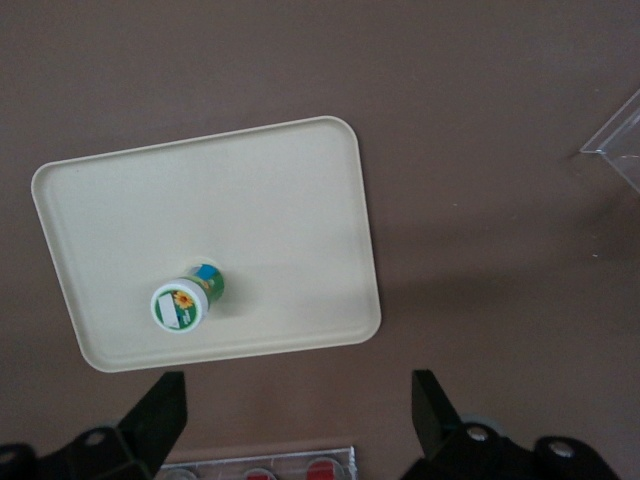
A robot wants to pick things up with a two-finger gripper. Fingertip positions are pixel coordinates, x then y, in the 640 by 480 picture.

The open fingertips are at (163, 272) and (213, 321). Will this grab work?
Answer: Yes

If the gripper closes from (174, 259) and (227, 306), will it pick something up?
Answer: Yes

